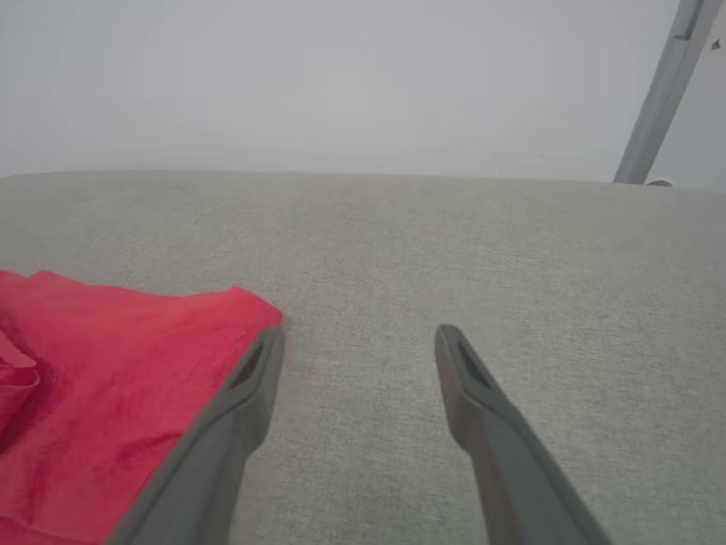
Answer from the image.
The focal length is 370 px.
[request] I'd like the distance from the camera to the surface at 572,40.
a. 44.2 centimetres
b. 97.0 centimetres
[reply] a. 44.2 centimetres
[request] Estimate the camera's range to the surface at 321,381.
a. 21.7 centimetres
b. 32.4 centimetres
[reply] a. 21.7 centimetres
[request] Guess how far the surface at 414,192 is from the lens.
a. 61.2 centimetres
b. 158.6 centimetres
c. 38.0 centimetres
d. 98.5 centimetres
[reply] c. 38.0 centimetres
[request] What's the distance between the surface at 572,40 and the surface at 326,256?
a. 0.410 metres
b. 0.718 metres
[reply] a. 0.410 metres
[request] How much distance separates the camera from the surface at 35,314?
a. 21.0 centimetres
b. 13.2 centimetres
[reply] a. 21.0 centimetres
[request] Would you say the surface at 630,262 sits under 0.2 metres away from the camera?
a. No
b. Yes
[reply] a. No
